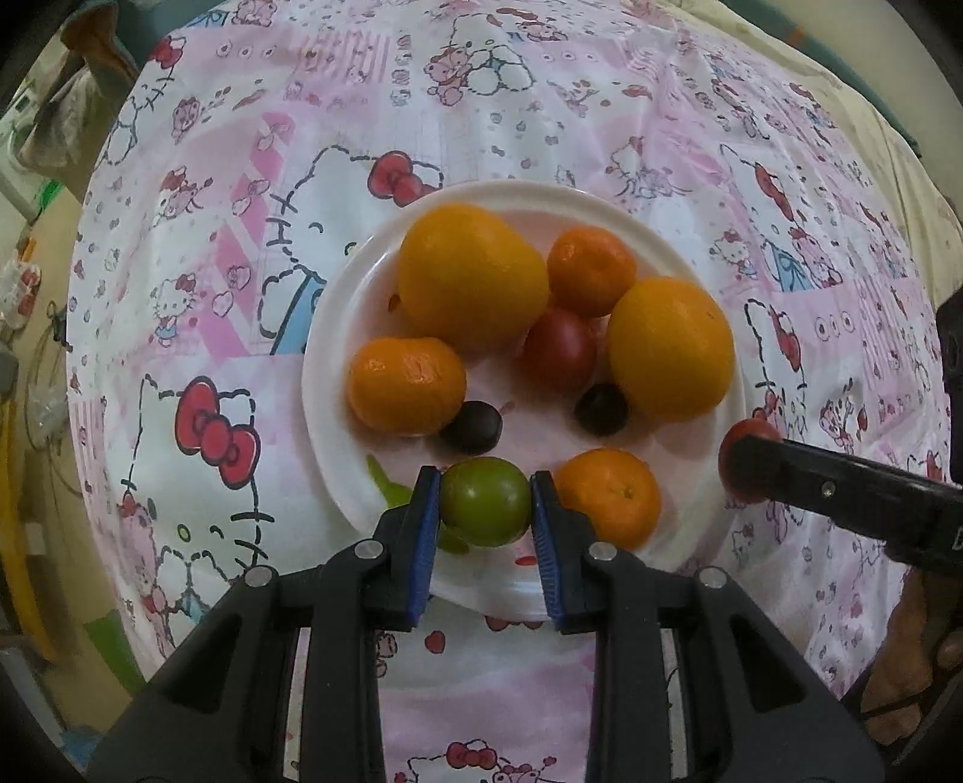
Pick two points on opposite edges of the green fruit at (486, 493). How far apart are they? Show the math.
True span ~ 2.9 cm
Edges: (486, 456), (486, 547)
Apparent span = 547 - 456 = 91 px
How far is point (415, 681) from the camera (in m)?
0.115
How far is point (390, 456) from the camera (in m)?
0.141
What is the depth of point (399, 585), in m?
0.070
